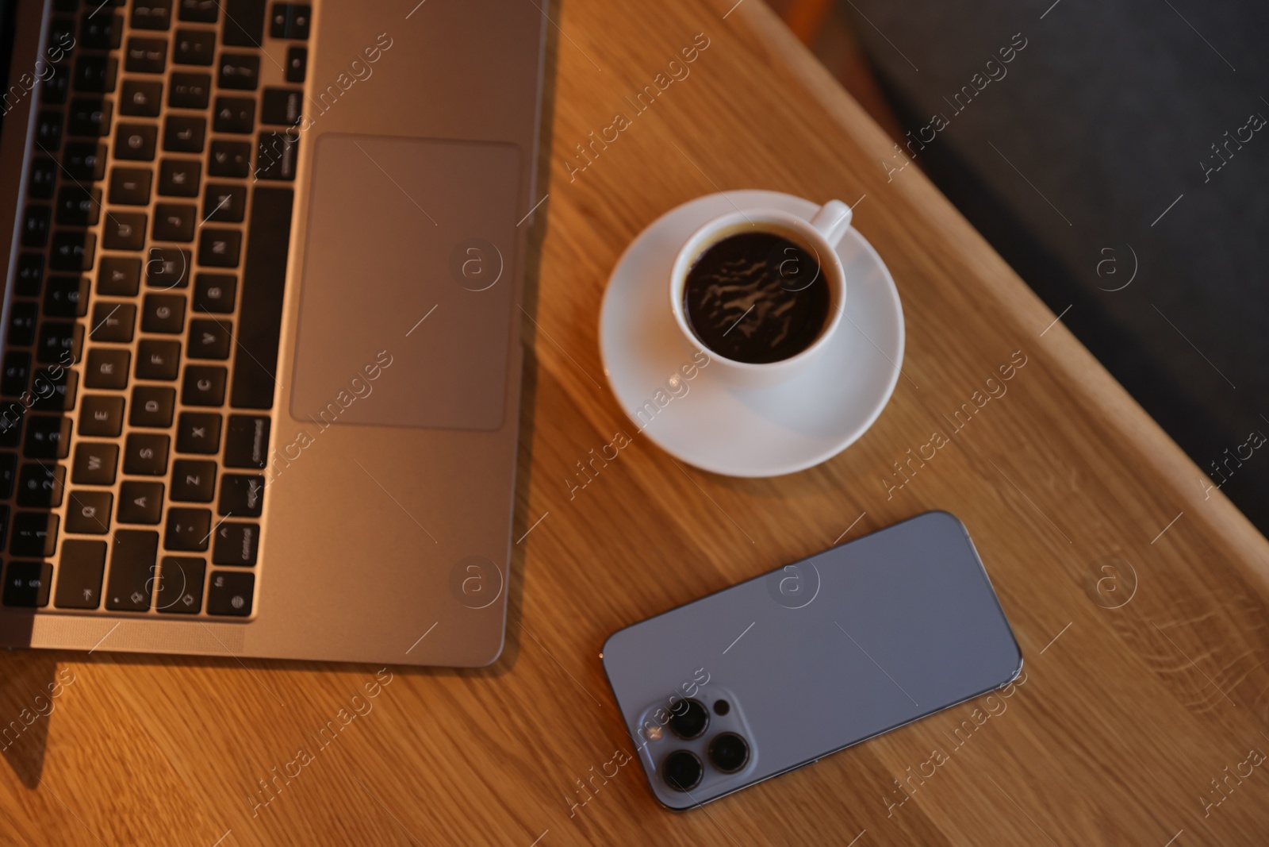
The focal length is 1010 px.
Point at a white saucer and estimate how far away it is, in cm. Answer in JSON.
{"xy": [723, 406], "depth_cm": 40.8}
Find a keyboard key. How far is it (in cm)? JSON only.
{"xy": [263, 298], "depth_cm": 41.7}
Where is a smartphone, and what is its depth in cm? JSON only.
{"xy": [811, 660], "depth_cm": 40.4}
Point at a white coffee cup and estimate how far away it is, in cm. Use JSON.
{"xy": [799, 235], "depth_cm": 38.8}
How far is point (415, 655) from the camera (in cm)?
40.1
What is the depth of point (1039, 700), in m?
0.408
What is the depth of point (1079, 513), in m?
0.419
